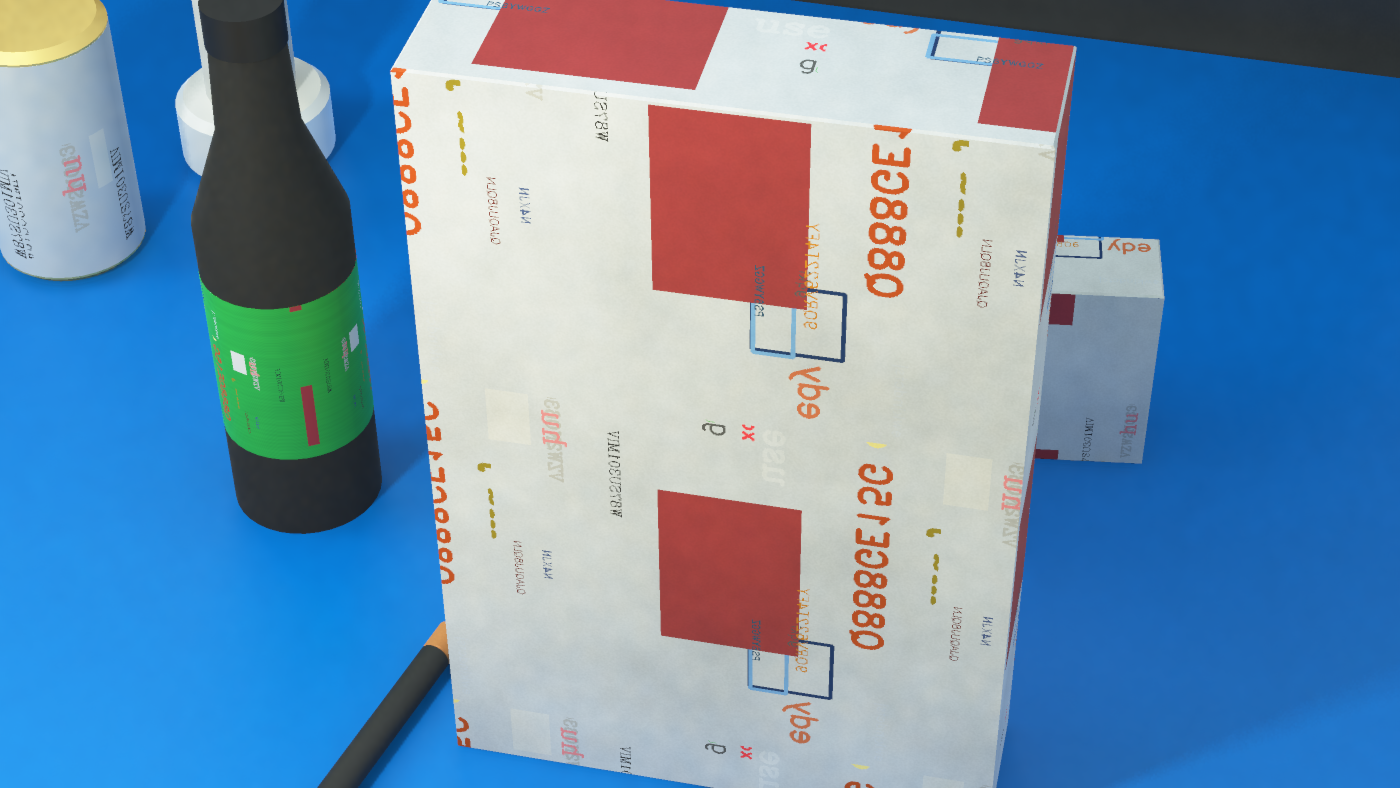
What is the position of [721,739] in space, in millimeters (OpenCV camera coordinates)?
(8, 123, 913)

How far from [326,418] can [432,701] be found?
0.398 feet

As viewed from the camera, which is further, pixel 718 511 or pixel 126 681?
pixel 126 681

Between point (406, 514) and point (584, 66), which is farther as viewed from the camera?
point (406, 514)

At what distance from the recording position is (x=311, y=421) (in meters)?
1.000

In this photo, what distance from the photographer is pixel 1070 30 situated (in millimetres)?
1350

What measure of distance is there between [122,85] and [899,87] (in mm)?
647

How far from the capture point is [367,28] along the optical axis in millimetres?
1329

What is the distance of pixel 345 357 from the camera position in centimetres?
99.4

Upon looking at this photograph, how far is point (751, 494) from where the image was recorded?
835 mm

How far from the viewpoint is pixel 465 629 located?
0.906 metres

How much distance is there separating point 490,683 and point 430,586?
100mm

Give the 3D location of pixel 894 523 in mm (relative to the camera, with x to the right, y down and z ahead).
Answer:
(63, 42, 829)

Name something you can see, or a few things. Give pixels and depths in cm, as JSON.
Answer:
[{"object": "bottle", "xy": [280, 288], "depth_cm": 95.7}]

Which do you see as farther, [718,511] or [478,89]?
[718,511]

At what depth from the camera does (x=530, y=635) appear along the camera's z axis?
901 millimetres

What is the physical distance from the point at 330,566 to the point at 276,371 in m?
0.088

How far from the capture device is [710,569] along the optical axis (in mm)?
861
